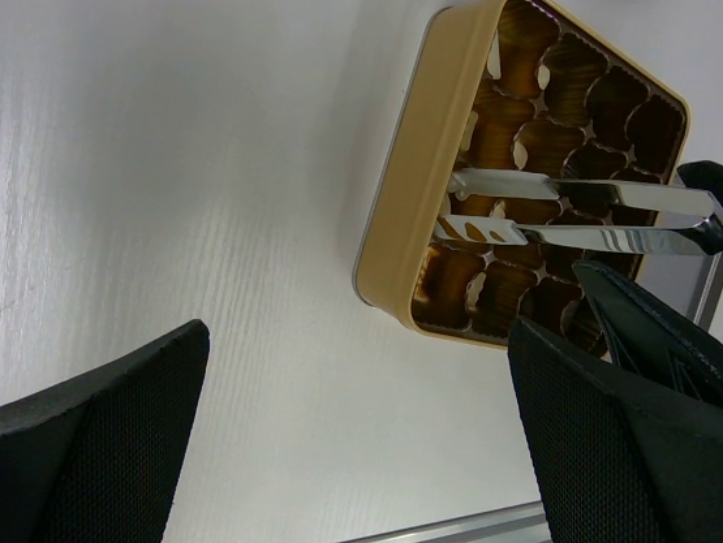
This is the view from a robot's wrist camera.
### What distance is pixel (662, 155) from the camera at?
32.4 centimeters

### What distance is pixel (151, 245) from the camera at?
24.1 centimeters

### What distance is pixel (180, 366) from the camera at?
12.7 centimeters

